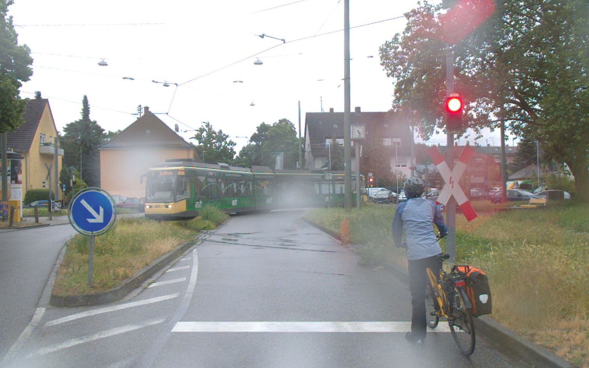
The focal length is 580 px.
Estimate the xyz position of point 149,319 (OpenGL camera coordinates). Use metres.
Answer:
(-2.13, -1.91, -8.56)

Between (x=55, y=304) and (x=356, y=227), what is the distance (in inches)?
451

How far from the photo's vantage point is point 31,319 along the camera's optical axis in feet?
26.4

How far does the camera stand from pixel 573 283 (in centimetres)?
689

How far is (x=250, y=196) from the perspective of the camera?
140 feet

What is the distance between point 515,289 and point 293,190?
40691 millimetres

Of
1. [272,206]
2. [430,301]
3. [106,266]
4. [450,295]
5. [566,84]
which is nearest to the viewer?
[450,295]

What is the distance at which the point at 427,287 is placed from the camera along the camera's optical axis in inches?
233

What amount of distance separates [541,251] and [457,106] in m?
29.6

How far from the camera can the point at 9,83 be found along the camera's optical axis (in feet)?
90.2

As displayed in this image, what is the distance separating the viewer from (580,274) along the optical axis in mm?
6700

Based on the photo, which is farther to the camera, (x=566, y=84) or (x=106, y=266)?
(x=566, y=84)

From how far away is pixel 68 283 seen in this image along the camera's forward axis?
862 cm

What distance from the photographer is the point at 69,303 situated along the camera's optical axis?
325 inches

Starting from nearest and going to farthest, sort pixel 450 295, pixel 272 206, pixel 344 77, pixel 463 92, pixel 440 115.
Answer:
1. pixel 450 295
2. pixel 344 77
3. pixel 463 92
4. pixel 440 115
5. pixel 272 206

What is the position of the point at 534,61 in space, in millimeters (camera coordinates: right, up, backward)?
(12443, 6061, -30444)

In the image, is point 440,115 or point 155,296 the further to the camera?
point 440,115

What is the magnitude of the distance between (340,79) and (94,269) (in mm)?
18098

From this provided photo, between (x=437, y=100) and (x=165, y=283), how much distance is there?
89.6 feet

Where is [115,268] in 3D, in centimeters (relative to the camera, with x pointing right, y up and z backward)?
(-316, -142, -1030)

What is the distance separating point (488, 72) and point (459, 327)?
26.8 metres

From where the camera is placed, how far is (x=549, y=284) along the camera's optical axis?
702 centimetres

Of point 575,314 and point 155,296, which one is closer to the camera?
point 575,314
